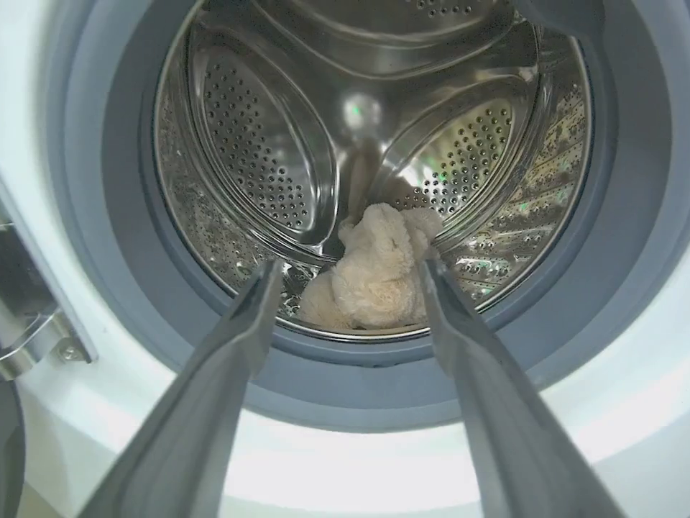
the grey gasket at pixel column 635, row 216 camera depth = 7.3 in
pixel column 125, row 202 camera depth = 7.8 in
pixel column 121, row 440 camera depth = 10.2 in
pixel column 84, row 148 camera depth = 6.4 in
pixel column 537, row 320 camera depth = 9.9 in
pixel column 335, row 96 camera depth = 19.4 in
